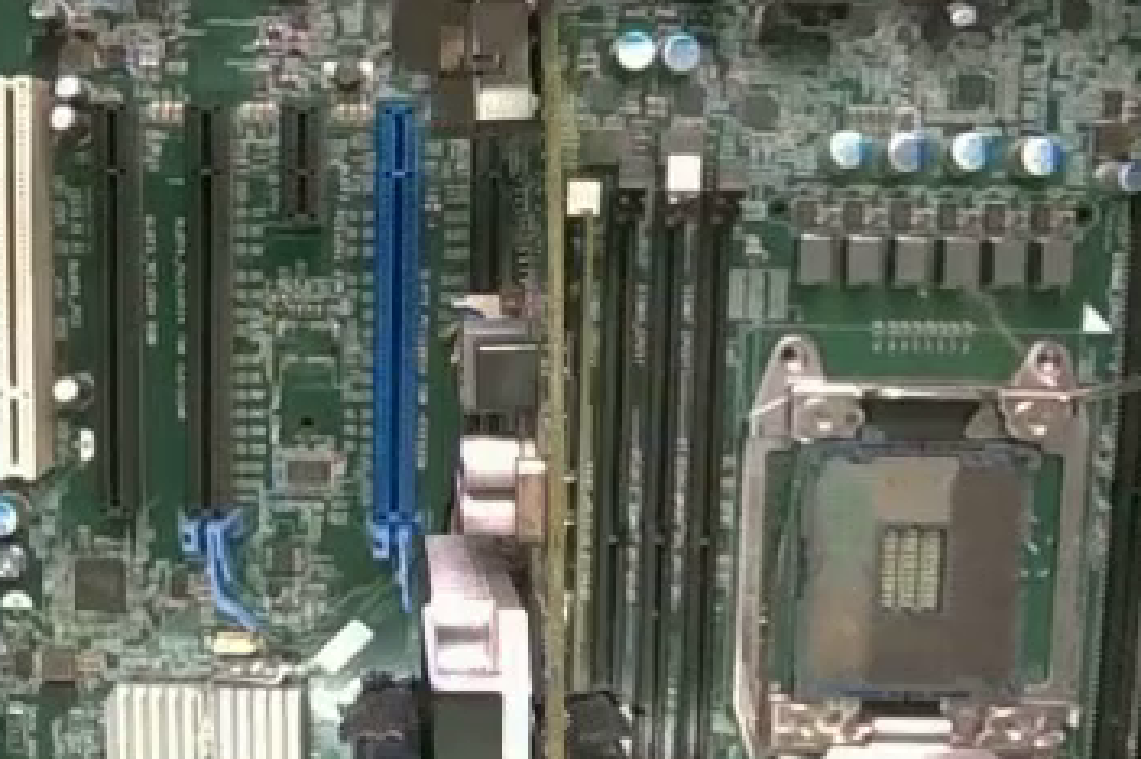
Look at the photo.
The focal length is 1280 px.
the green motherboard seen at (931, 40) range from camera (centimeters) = 27.4
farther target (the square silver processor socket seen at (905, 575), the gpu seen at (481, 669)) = square silver processor socket
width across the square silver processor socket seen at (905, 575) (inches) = 3.0
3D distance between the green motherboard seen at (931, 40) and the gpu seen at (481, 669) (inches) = 7.9
